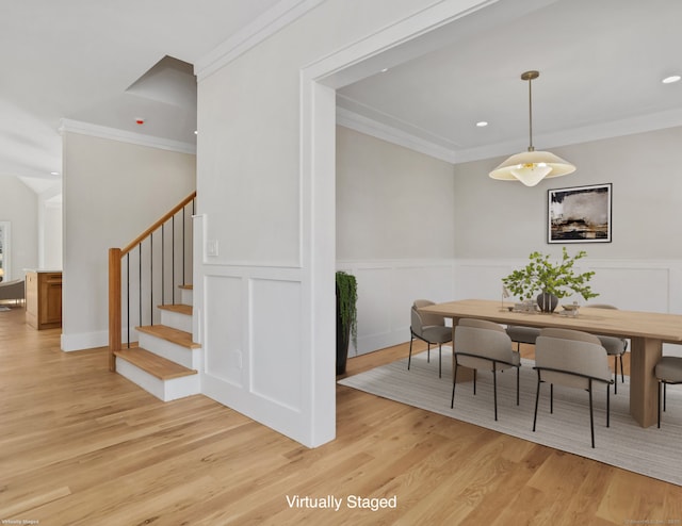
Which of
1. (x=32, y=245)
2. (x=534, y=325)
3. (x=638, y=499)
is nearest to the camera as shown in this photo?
(x=638, y=499)

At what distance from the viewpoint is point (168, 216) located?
4234 millimetres

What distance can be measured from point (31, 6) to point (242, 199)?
1817 mm

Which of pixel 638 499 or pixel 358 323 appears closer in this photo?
pixel 638 499

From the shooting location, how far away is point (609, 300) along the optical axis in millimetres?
4934

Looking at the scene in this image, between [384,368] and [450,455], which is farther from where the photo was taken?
[384,368]

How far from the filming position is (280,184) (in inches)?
104

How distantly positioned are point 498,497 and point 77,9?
3851 mm

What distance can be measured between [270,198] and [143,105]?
2.59 meters

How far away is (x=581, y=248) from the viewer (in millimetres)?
5172

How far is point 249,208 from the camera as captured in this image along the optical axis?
2895 mm

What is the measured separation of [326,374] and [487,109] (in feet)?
11.6

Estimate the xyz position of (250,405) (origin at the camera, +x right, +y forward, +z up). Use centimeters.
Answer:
(-64, 284, -101)

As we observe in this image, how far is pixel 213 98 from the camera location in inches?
130

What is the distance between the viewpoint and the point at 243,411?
2898mm

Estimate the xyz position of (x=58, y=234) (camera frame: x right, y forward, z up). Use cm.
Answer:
(-727, 1026, 73)

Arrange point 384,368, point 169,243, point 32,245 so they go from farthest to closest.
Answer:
point 32,245
point 169,243
point 384,368

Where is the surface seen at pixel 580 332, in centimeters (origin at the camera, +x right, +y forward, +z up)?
(148, 246, -43)

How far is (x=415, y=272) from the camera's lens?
5.60m

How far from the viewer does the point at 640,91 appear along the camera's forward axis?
12.9ft

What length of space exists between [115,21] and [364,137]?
277cm

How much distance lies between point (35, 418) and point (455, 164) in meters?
5.91

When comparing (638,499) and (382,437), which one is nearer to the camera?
(638,499)
